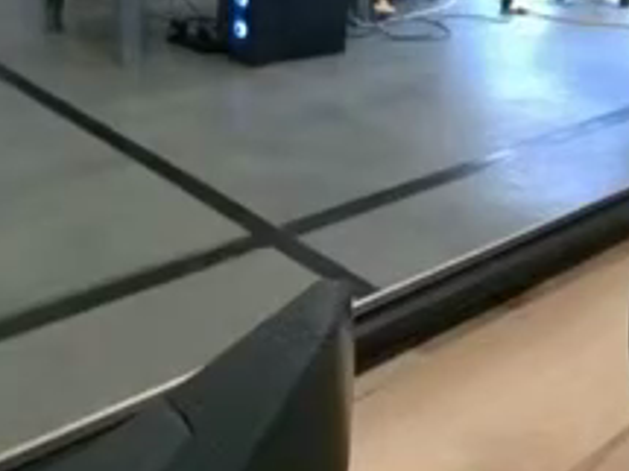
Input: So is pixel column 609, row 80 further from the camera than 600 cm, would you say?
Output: No.
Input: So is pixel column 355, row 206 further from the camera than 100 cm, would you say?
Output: Yes.
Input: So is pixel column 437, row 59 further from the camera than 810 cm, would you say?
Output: No.
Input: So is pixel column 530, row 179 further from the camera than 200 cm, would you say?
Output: Yes.
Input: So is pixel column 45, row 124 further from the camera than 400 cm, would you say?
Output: No.
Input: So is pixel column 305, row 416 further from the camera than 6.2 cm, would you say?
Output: Yes.
